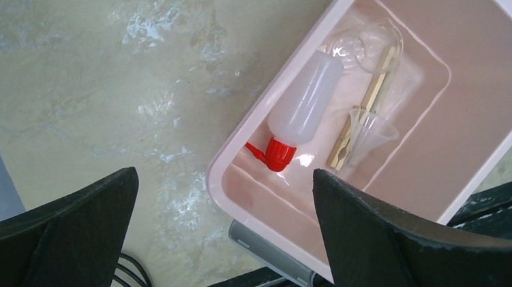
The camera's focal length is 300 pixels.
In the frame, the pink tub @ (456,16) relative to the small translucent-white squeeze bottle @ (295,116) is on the right.
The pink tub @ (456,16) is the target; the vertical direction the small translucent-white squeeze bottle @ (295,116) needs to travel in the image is up.
